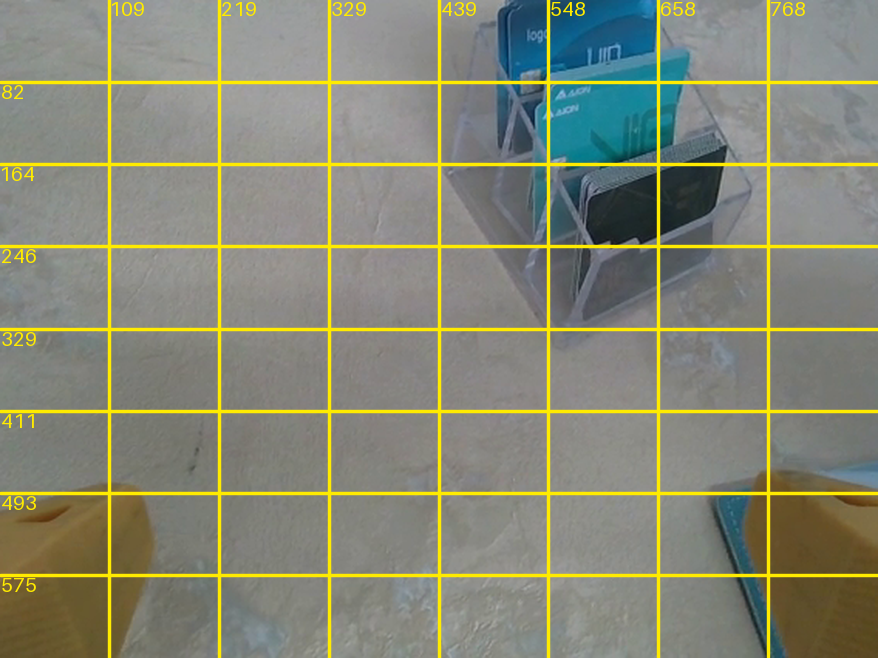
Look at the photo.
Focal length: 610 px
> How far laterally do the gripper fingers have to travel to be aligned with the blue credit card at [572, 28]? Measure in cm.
right: 5.3
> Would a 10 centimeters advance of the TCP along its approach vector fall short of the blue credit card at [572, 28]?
Yes
